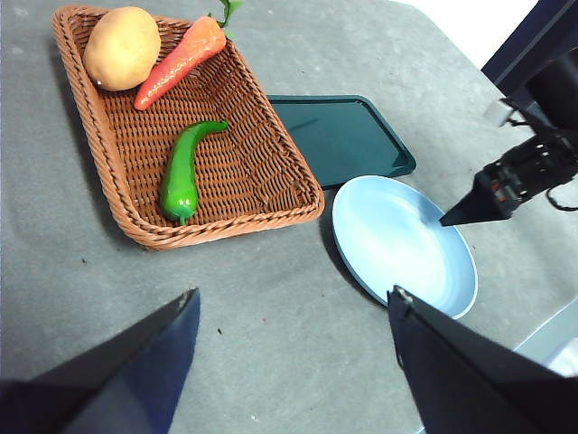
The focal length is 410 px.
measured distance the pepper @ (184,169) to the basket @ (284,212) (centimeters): 10
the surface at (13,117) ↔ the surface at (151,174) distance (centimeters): 14
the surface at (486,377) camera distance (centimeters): 8
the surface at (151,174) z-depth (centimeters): 40
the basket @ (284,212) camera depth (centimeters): 37
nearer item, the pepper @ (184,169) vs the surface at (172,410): surface at (172,410)
